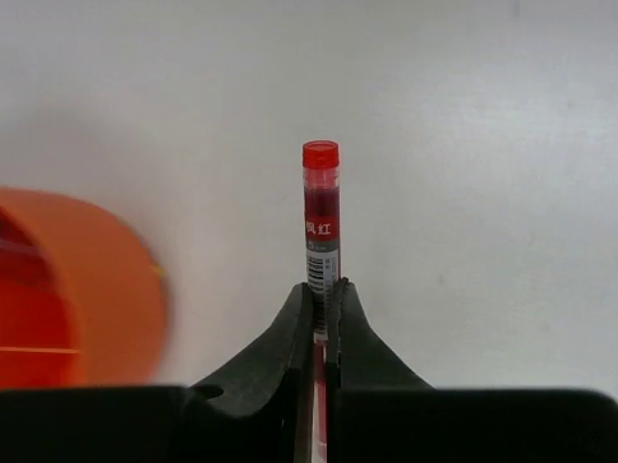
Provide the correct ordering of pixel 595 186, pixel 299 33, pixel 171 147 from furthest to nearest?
pixel 171 147 → pixel 299 33 → pixel 595 186

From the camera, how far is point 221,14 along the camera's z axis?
28.5cm

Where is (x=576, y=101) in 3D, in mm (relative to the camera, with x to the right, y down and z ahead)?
(136, -66, 245)

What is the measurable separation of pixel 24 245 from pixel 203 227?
0.293 feet

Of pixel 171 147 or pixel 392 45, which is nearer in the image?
pixel 392 45

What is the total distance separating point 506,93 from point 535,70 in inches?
0.73

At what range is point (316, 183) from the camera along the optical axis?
0.125m

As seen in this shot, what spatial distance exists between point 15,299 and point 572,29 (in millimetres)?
294

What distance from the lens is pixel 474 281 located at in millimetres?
261

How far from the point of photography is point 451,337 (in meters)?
0.266

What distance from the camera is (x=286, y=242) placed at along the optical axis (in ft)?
0.931

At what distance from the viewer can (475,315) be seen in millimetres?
262

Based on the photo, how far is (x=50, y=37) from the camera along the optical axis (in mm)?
310

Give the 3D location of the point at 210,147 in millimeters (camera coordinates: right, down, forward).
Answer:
(-56, -48, 291)

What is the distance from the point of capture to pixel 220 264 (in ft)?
0.962

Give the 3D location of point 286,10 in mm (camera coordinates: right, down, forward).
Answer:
(-12, -121, 277)

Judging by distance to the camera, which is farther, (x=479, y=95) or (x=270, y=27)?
(x=270, y=27)

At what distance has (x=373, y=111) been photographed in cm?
26.9

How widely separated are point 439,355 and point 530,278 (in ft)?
0.206

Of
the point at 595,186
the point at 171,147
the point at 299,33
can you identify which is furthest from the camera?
the point at 171,147

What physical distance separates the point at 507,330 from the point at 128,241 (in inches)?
8.21

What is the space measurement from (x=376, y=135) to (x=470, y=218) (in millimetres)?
67

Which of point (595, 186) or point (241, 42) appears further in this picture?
point (241, 42)
